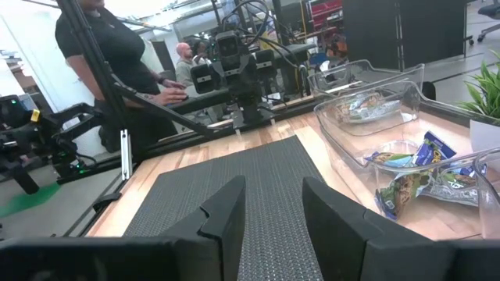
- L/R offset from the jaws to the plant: right 10.6 inches
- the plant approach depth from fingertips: 8.2 inches
